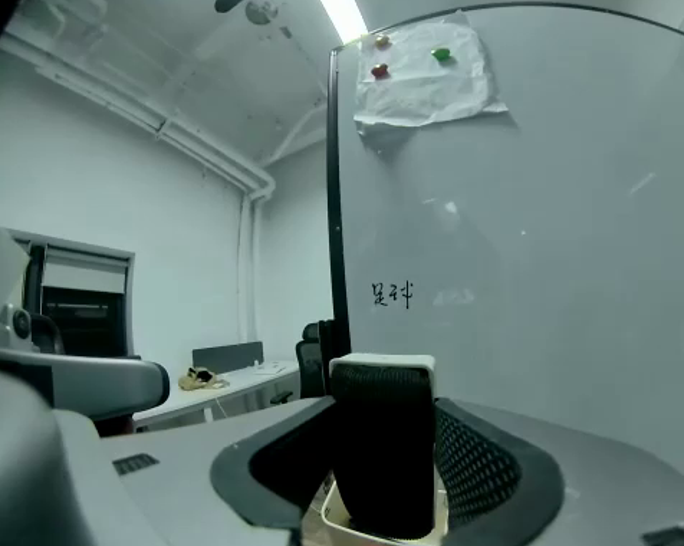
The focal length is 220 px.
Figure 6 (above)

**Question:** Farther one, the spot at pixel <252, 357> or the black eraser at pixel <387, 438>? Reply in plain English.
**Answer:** It's the spot at pixel <252, 357>.

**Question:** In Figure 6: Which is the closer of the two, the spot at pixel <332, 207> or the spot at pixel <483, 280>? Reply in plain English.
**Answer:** The spot at pixel <483, 280> is in front.

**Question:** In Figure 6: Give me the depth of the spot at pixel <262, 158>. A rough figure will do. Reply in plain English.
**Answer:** About 2.7 m.

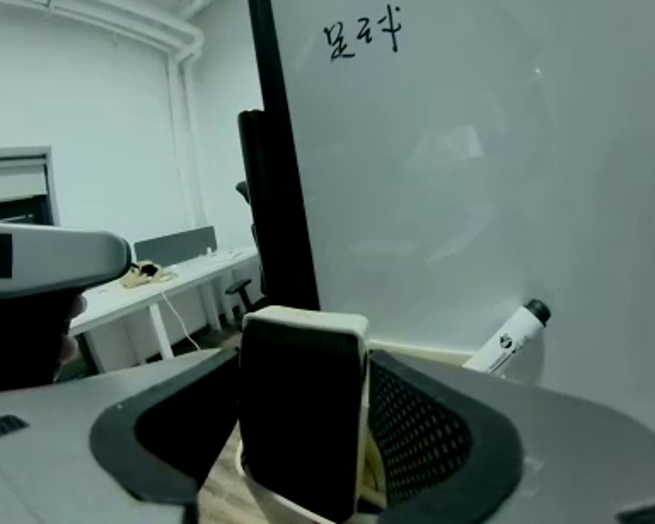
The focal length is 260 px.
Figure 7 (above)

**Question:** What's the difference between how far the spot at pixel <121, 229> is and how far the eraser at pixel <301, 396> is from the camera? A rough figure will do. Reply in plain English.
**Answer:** Around 1.5 m deeper.

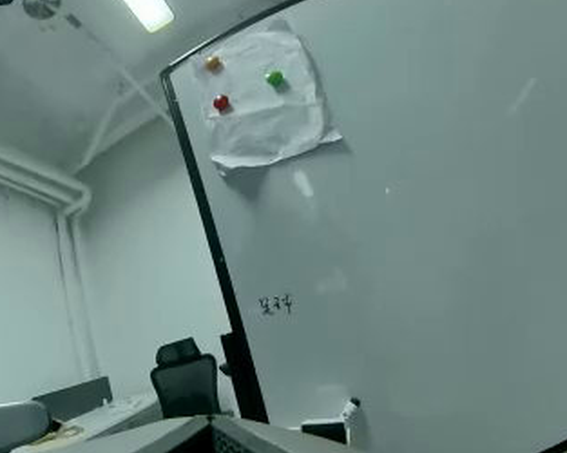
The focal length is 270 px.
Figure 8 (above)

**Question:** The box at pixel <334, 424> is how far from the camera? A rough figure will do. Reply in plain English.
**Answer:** About 0.3 m.

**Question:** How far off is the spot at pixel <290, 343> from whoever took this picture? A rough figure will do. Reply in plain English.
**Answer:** The depth is 0.4 m.

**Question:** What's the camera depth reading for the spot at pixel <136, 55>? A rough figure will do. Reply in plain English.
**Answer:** About 2.2 m.

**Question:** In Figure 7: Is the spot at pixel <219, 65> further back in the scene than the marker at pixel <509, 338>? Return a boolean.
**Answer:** true

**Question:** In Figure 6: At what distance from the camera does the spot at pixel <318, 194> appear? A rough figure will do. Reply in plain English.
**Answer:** About 2.5 m from the camera.

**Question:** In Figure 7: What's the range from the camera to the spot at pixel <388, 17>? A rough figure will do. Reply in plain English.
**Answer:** Estimated at 0.1 m.

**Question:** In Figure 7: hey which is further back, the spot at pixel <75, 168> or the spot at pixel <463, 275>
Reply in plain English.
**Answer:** The spot at pixel <75, 168> is farther.

